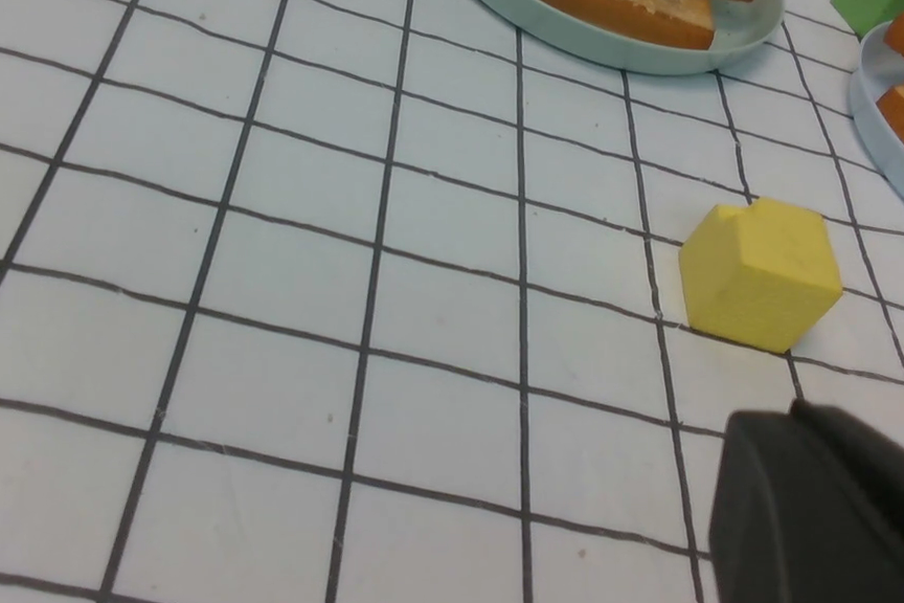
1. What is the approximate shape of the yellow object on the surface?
Roughly a cube
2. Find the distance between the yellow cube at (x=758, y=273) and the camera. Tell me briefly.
About 29 cm from the camera.
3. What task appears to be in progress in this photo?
Tabletop object manipulation
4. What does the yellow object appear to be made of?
The yellow object appears to be made of foam or a similar soft, matte material.
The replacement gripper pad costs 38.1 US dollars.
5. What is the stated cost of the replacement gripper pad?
38.1 US dollars
